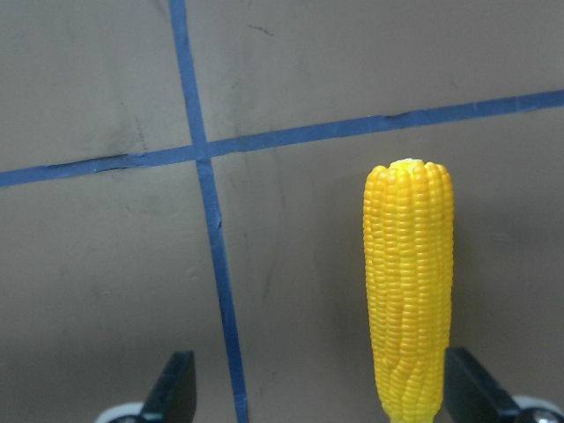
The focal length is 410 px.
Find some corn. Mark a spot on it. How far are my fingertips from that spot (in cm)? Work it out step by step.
Where the fingertips would meet: pixel (315, 359), depth ≈ 16.0 cm
Corn: pixel (408, 216), depth ≈ 22.3 cm
Forward = object depth − fingertip depth = 22.3 − 16.0 = 6.3 cm
Right of the fingertips ≈ 5.5 cm
Down from the fingertips ≈ -5.5 cm
Distance = √(forward² + right² + down²) = √(6.3² + 5.5² + (-5.5)²) = 10.0 cm
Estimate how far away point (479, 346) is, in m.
0.274
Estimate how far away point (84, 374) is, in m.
0.301
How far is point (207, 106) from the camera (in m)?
0.269
